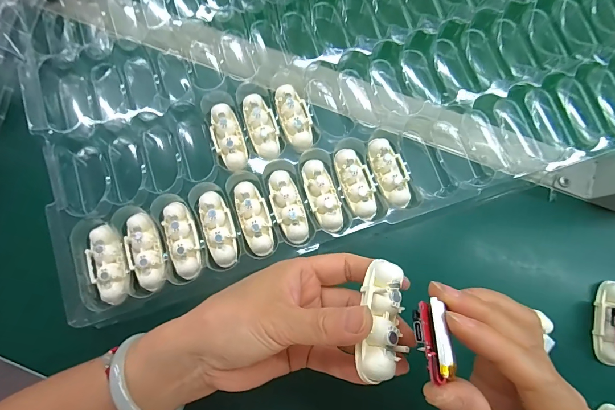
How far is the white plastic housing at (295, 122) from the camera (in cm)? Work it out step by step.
Endpoints: (283, 84), (305, 150)
Actual span ~ 6.2 cm
Span in pixels = sqrt((305 - 283)**2 + (150 - 84)**2) = 70 px
Focal length ~ 320 px
Depth = focal length * actual span / span in pixels = 320 * 6.2 / 70 = 28.3 cm
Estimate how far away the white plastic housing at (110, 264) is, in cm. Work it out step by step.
Endpoints: (97, 226), (116, 305)
Actual span ~ 6.5 cm
Span in pixels = sqrt((116 - 97)**2 + (305 - 226)**2) = 81 px
Depth = focal length * actual span / span in pixels = 320 * 6.5 / 81 = 25.7 cm
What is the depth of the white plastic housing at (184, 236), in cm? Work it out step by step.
Endpoints: (172, 202), (192, 279)
Actual span ~ 6.6 cm
Span in pixels = sqrt((192 - 172)**2 + (279 - 202)**2) = 80 px
Depth = focal length * actual span / span in pixels = 320 * 6.6 / 80 = 26.4 cm
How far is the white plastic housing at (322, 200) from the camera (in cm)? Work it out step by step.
Endpoints: (308, 160), (336, 232)
Actual span ~ 6.6 cm
Span in pixels = sqrt((336 - 308)**2 + (232 - 160)**2) = 77 px
Depth = focal length * actual span / span in pixels = 320 * 6.6 / 77 = 27.4 cm
